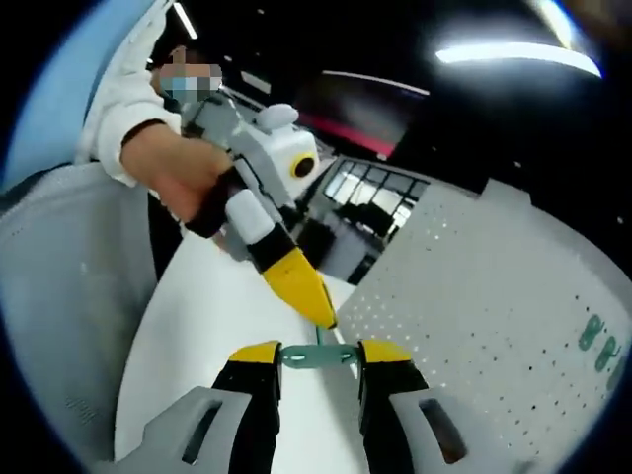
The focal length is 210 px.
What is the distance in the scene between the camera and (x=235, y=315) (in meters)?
0.305

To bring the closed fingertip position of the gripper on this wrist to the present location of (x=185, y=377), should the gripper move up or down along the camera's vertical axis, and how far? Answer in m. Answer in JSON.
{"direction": "down", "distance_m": 0.093}

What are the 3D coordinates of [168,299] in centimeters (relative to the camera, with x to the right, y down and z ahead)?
(-21.7, 8.0, 23.6)

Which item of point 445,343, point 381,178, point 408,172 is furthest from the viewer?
point 381,178

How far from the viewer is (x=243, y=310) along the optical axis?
12.84 inches

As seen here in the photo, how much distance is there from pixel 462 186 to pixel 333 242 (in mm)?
2719

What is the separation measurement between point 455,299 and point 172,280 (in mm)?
432

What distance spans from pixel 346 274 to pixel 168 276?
2.175 m

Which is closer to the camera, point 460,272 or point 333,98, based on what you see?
point 460,272

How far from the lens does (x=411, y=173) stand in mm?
4322

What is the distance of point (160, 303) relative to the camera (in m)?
0.220

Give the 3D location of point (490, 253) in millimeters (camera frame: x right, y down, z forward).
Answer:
(243, 13, 226)

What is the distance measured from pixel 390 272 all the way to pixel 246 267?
30.5 centimetres

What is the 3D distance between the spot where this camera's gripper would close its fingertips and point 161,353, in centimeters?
20.8

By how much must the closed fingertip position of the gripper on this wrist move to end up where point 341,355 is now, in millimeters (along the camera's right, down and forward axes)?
(0, 5, -25)

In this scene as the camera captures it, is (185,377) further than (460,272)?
No

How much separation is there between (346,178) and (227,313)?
16.357ft

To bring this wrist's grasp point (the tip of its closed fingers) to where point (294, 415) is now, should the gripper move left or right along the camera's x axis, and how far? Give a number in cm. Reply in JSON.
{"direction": "left", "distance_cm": 4.3}

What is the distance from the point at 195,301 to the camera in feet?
0.888

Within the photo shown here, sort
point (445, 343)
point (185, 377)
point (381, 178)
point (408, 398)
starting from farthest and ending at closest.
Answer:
point (381, 178) > point (445, 343) > point (185, 377) > point (408, 398)

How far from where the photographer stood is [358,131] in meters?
0.658

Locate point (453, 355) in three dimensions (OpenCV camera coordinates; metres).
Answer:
(0.184, 0.152, 0.214)

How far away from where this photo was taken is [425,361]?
0.800ft

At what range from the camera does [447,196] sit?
1.058 ft

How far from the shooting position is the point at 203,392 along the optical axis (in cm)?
4.8

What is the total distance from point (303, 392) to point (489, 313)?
0.908 feet

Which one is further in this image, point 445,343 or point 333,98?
point 333,98
